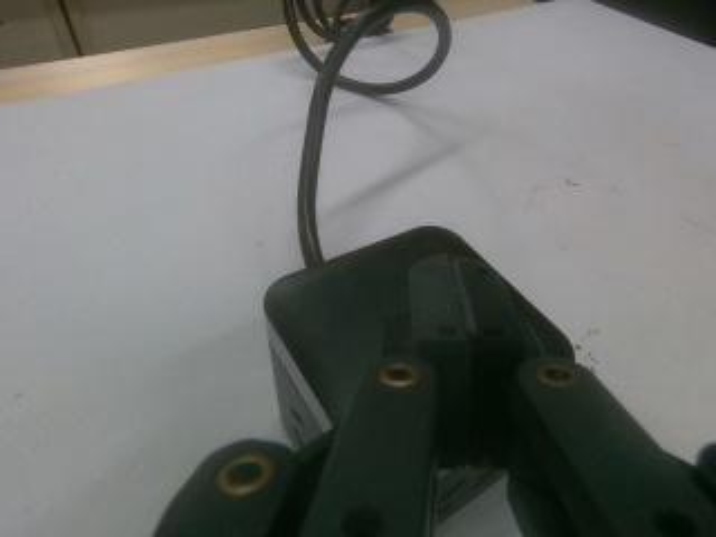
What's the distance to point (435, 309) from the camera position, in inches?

3.4 in

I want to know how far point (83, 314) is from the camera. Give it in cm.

18.6 cm

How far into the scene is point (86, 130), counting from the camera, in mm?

270 mm

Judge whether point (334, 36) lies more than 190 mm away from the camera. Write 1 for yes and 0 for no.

1

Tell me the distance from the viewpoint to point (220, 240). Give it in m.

0.216 m

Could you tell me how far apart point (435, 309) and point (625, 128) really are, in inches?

11.7 in

